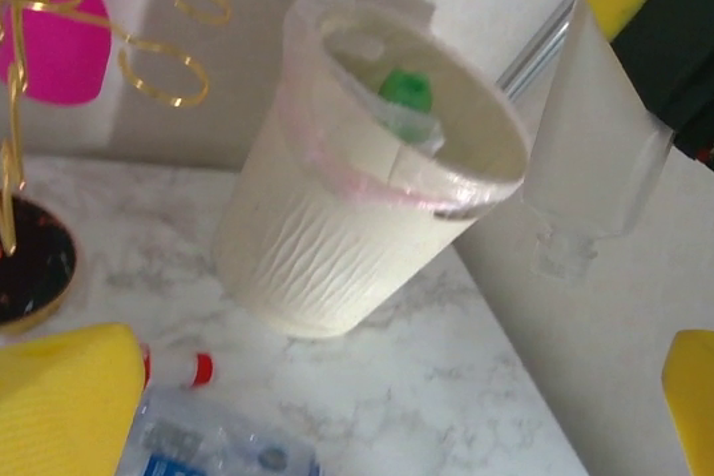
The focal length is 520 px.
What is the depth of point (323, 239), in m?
0.49
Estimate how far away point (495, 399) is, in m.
0.71
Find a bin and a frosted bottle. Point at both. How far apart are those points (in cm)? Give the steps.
Bin: pixel (333, 249), depth ≈ 49.4 cm
Frosted bottle: pixel (596, 134), depth ≈ 24.1 cm
Offset in the image plane ≈ 17.3 cm
Depth offset = 49.4 - 24.1 = 25.3 cm
Distance = sqrt(offset in the image plane^2 + depth offset^2) = sqrt(17.3^2 + 25.3^2) = 30.6 cm
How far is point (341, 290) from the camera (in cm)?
53.5
